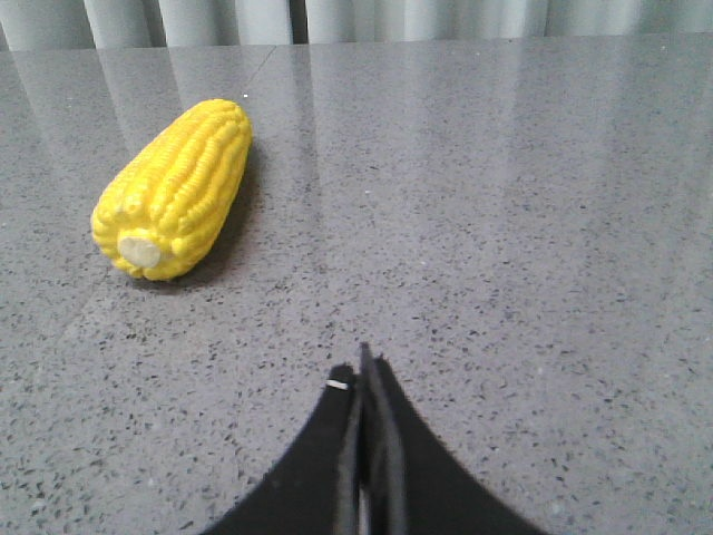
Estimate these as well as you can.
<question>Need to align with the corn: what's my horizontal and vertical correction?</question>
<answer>7.9 cm to the left, 1.6 cm up</answer>
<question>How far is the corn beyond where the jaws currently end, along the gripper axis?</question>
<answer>13.5 cm</answer>
